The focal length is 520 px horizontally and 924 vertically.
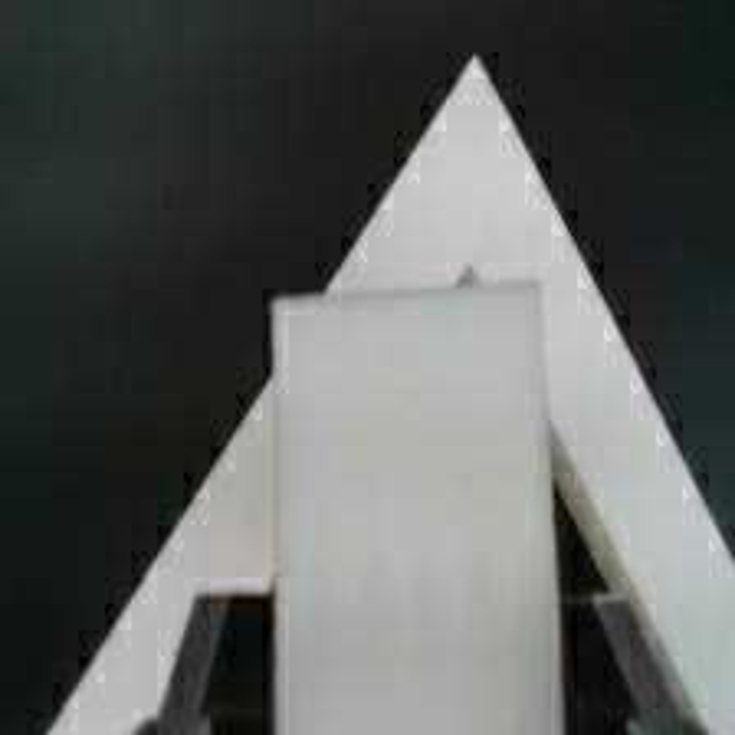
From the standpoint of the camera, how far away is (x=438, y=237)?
0.127 meters

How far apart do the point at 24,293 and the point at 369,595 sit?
0.403ft

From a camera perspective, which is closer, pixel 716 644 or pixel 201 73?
pixel 716 644

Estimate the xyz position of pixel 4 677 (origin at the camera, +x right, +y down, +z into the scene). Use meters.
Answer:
(-0.111, 0.054, 0.155)

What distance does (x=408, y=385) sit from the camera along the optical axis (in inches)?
4.00

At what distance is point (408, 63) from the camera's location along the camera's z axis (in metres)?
0.156

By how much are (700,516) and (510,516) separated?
61mm

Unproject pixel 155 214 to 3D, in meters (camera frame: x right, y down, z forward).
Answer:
(-0.065, -0.025, 0.155)

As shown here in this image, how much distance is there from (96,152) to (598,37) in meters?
0.151

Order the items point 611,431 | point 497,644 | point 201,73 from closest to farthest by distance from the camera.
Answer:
point 497,644, point 611,431, point 201,73

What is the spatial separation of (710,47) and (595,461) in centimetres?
8.7

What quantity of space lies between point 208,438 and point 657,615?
0.125 metres

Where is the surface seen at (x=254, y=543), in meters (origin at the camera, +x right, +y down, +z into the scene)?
(-0.029, 0.025, 0.127)

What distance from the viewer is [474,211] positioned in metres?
0.127

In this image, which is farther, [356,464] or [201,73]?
[201,73]

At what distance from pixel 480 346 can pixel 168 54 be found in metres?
0.109

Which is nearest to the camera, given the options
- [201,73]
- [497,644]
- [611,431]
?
[497,644]

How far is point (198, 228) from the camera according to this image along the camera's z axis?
0.156 meters

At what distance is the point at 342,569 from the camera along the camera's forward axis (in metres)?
0.099

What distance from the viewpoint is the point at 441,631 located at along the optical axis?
0.099 meters

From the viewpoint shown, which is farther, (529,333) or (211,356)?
(211,356)

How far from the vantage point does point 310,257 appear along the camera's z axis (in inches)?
6.14

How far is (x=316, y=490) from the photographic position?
0.100 meters
